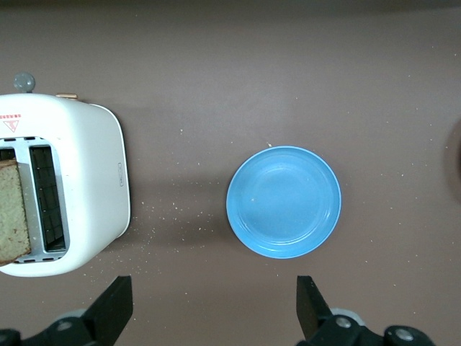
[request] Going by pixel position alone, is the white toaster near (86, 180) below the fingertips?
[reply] no
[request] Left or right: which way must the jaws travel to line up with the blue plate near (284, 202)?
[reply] right
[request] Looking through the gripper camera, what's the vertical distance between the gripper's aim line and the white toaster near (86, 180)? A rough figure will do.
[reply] up by 41 millimetres
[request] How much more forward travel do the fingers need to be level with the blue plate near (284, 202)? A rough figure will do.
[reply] 333 millimetres
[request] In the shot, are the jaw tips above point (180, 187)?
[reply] no
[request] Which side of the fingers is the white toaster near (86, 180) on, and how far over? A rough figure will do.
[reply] left by 168 millimetres
